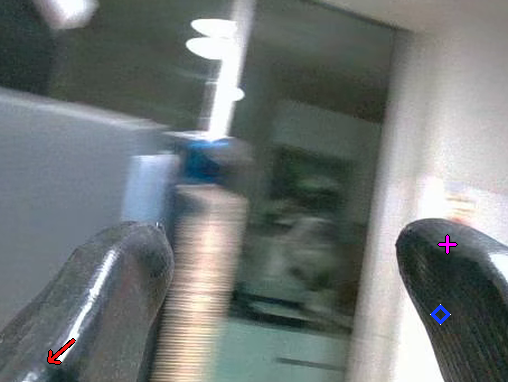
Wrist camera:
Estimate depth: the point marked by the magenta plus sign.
around 3.2 in
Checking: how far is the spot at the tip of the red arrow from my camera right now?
around 2.3 in
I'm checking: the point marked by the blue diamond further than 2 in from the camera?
yes
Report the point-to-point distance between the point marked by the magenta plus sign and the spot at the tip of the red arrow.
around 2.6 in
